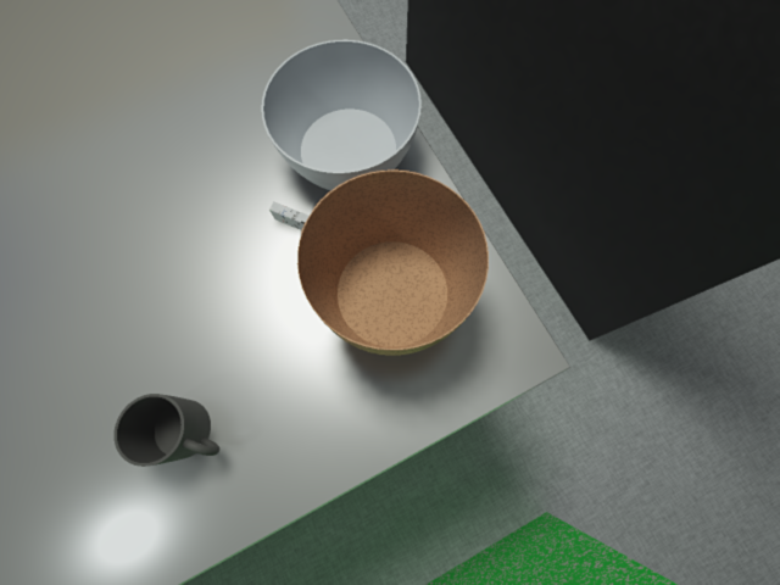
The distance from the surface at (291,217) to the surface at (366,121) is 20.0 cm.
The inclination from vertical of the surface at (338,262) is 19°.
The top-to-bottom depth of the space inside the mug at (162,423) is 7.5 cm.
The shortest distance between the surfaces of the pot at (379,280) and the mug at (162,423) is 17.9 cm.
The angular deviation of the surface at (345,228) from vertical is 12°.
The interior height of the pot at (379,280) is 13.7 cm.
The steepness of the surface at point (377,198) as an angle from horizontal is 83°.
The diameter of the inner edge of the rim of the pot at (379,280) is 19.7 cm.
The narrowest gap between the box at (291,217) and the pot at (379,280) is 4.8 cm.
